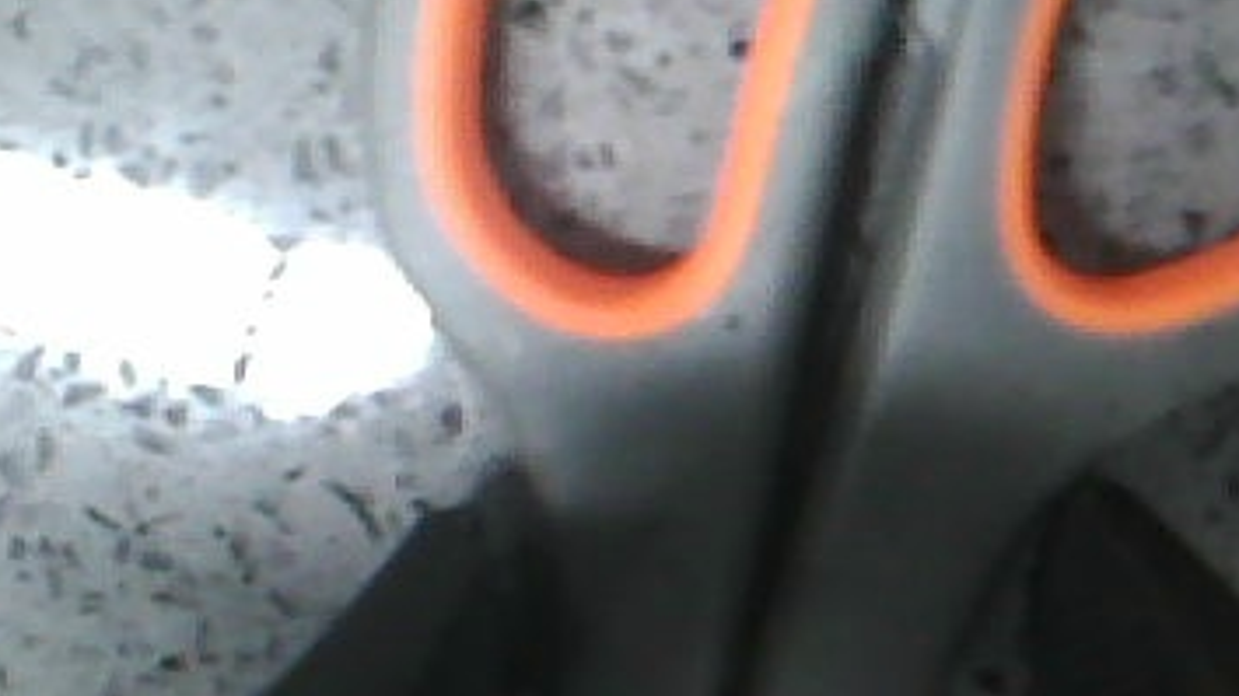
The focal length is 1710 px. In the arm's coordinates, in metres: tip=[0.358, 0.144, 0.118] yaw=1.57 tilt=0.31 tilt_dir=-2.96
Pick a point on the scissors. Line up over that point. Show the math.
Scissors: pixel (803, 431)
Spot straight below the gripper: (789, 624)
Offset right in the image ≈ 0.001 m
Offset up in the image ≈ 0.014 m
Image right, in the arm's axes = (cos(yaw), sin(yaw)) = (cos(1.57), sin(1.57)) = (0.001, 1.000)
Image up, in the arm's axes = (-sin(yaw), cos(yaw)) = (-1.000, 0.001)
Move = offset right × image right + offset up × image up = 0.001 × (0.001, 1.000) + 0.014 × (-1.000, 0.001) = (-0.014, 0.001) m
Goal = tip + move = (0.358, 0.144) + (-0.014, 0.001) = (0.344, 0.145) m
Length of the move = √((-0.014)² + 0.001²) = 0.014 m
Lined up already (within 0.02 m)? 0.014 < 0.02, so yes
